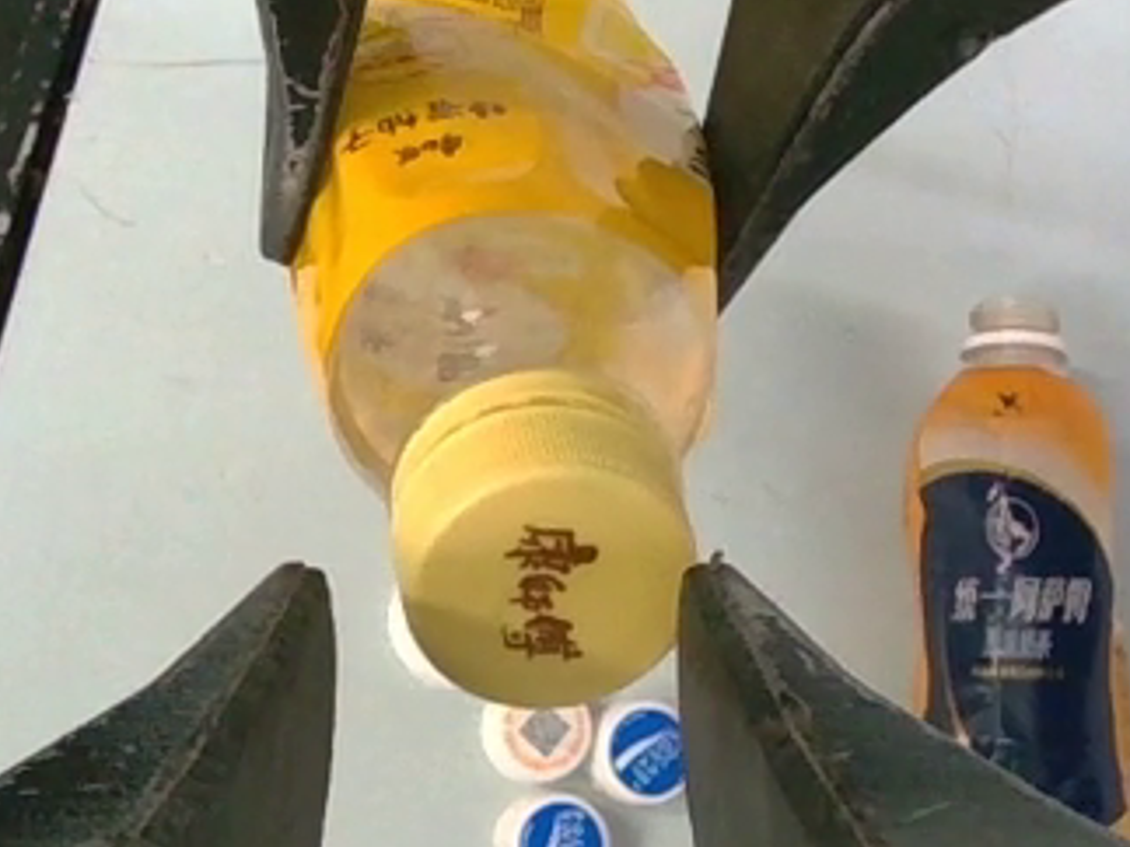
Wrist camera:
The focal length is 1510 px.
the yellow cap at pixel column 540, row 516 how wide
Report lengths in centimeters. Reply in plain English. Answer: To grasp the yellow cap at pixel column 540, row 516, the gripper must open about 2.9 cm.
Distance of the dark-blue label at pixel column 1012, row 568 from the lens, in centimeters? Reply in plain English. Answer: The estimated depth of the dark-blue label at pixel column 1012, row 568 from the camera is 43.0 cm.
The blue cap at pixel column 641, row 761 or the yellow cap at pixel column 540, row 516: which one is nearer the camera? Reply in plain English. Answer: Between the blue cap at pixel column 641, row 761 and the yellow cap at pixel column 540, row 516, the lens is nearest to the yellow cap.
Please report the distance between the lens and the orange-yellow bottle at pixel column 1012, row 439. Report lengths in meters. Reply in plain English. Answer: From where the picture was taken, the orange-yellow bottle at pixel column 1012, row 439 is about 0.438 m away.
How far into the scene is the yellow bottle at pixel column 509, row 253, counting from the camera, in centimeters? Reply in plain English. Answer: The distance between the lens and the yellow bottle at pixel column 509, row 253 is 17.9 cm.
